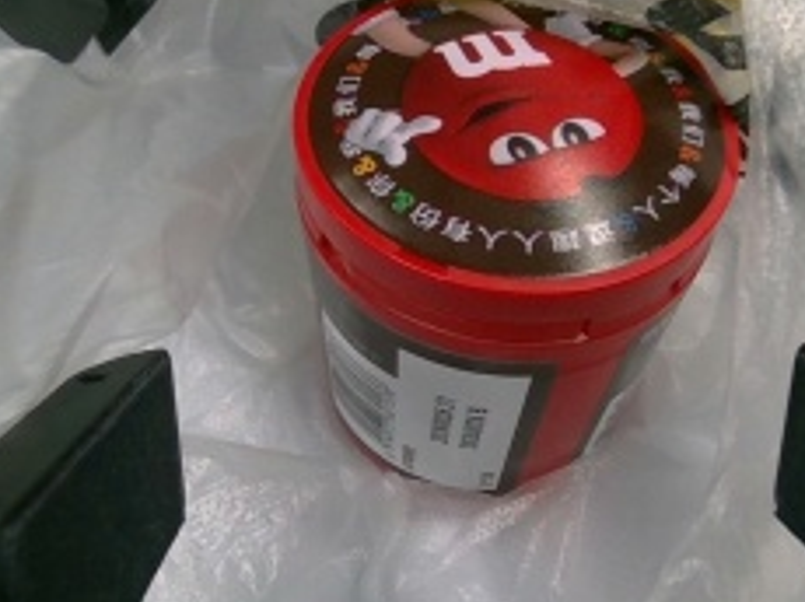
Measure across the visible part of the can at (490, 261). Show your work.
Real size ≈ 8.6 cm
Edges: (446, 484), (542, 7)
Size in pixels = sqrt((542 - 446)^2 + (484 - 7)^2) = 487 px
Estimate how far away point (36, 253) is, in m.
0.183
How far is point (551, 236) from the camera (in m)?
0.099
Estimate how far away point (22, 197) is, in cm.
19.2
